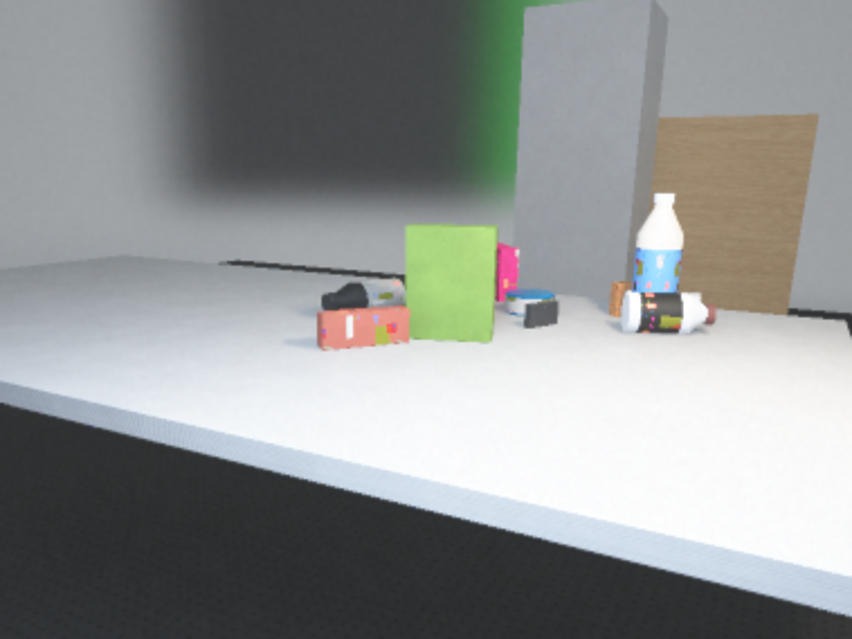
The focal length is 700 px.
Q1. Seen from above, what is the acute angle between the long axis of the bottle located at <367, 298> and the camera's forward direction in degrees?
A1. 50

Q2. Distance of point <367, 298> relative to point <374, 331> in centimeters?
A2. 18.9

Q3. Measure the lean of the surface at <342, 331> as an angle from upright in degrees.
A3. 0

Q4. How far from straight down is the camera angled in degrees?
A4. 79

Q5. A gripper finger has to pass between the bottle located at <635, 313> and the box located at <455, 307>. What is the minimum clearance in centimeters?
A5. 19.8

